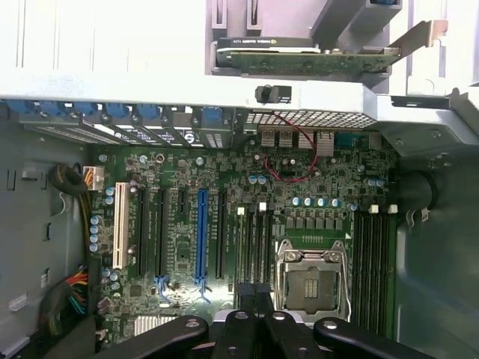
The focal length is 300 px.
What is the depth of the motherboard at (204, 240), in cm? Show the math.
Real size: about 31.8 cm
Edge pixels: (90, 245), (394, 233)
Size in the image = sqrt((394 - 90)^2 + (245 - 233)^2) = 304 px
Depth = focal length * real size / size in the image = 300 * 31.8 / 304 = 31.4 cm
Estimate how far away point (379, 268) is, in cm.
31.3
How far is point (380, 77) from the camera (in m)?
0.297
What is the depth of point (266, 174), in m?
0.312
